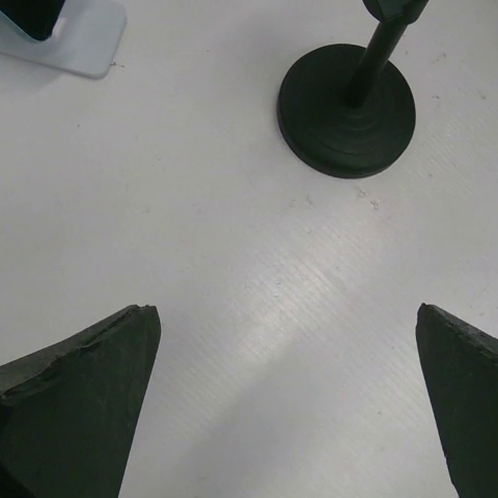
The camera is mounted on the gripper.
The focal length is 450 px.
To slide the round black disc away from the centre of the photo, which side of it should I push, left or right? Answer: left
The round black disc would end up on which side, right or left, if the picture were turned through 360°? Answer: right
